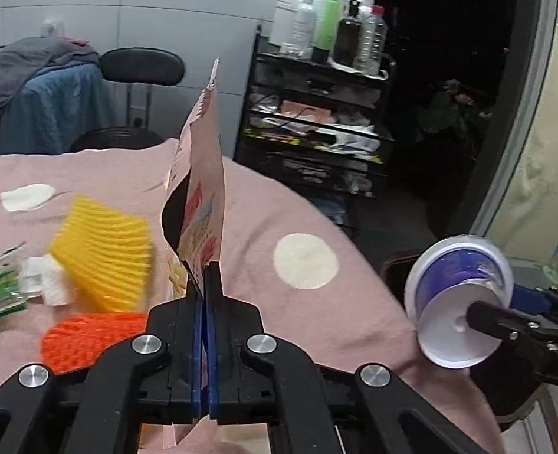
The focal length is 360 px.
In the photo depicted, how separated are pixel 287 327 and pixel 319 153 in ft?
1.70

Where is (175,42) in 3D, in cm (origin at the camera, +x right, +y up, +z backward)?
(-36.6, 68.3, -118.0)

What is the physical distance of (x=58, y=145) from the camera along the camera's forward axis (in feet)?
2.83

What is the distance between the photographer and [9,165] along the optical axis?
0.39m

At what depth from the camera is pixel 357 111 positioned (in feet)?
2.84

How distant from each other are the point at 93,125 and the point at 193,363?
4.069 feet

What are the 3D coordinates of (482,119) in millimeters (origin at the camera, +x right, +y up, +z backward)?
(1376, 636, -2051)

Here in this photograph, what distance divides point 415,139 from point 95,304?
2180mm

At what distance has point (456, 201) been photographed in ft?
6.50

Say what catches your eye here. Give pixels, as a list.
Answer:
- yellow foam net (104, 258)
- pink snack bag (204, 199)
- orange foam net (92, 337)

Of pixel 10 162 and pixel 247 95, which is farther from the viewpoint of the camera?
pixel 247 95

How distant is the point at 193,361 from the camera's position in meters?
0.08

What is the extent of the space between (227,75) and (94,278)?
118.0 cm

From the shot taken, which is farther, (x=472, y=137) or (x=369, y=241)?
(x=472, y=137)

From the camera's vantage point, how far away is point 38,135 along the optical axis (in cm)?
77.9

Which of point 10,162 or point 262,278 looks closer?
point 262,278

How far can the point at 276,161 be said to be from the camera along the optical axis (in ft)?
2.54

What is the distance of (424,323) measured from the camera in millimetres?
219
